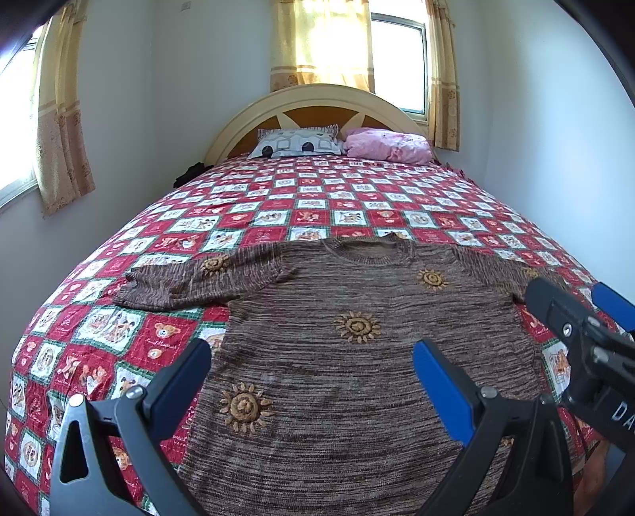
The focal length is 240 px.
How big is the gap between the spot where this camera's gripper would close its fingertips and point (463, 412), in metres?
0.089

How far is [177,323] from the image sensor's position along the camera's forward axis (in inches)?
11.70

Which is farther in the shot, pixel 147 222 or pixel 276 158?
pixel 276 158

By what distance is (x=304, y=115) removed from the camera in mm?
1548

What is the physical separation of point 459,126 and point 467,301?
1935 millimetres

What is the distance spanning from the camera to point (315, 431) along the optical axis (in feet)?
0.602

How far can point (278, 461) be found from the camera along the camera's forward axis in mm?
160

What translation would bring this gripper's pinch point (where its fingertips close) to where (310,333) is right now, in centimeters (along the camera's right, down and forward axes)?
(0.1, 3.9, 15.0)

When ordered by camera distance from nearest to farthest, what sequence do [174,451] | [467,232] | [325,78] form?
[174,451] < [467,232] < [325,78]

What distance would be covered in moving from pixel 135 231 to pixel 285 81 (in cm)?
157.4

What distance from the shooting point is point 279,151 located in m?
1.439

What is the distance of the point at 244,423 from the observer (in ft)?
0.614

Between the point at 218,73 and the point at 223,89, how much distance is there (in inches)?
6.50

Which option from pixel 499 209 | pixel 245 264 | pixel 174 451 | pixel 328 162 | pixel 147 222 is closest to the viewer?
pixel 174 451

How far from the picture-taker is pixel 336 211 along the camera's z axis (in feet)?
1.976

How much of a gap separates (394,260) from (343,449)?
0.308m

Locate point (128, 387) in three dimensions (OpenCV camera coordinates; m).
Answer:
(-0.211, 0.136, 0.199)

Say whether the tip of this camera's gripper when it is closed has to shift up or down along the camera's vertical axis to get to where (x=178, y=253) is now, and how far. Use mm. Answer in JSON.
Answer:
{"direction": "up", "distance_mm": 72}

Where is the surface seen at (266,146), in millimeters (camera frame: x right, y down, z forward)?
(-292, -827, 1454)

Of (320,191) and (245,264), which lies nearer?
(245,264)

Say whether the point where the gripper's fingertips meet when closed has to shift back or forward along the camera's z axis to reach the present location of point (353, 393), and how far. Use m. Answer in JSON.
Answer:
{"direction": "forward", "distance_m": 0.083}

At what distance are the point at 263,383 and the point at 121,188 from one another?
183.1cm

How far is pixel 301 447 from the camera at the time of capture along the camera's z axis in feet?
0.562

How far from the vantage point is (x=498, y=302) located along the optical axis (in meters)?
0.276

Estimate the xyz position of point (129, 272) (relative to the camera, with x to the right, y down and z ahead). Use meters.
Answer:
(-0.377, 0.003, 0.405)

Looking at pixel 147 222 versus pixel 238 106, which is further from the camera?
pixel 238 106

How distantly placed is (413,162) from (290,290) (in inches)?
52.88
